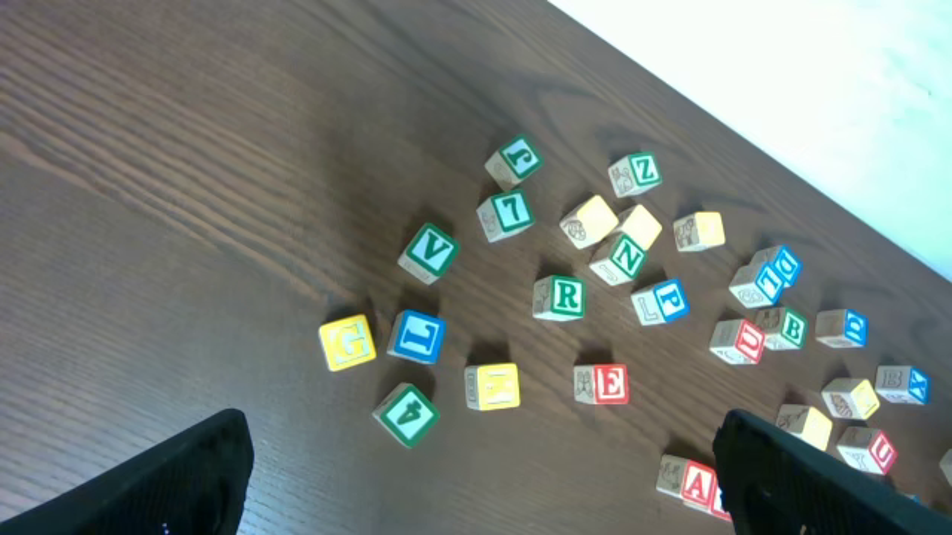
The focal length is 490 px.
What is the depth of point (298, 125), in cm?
35.6
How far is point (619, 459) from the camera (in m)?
0.391
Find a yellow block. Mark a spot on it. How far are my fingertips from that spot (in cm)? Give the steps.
Where the fingertips would meet: pixel (474, 438), depth ~ 9.5 cm
Yellow block: pixel (640, 225), depth ~ 40.6 cm
Forward = object depth - fingertip depth = 40.6 - 9.5 = 31.1 cm
Right of the fingertips ~ 13.6 cm
Down from the fingertips ~ -7.0 cm
Straight-line distance = sqrt(forward**2 + right**2 + down**2) = sqrt(31.1**2 + 13.6**2 + (-7.0)**2) = 34.7 cm
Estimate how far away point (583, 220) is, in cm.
38.9
